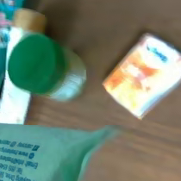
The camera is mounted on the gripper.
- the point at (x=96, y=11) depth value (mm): 389
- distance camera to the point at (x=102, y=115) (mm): 358
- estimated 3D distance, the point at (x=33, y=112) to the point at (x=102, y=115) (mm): 104
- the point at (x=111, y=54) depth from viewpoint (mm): 369
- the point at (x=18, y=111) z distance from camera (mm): 382
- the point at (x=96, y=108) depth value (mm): 363
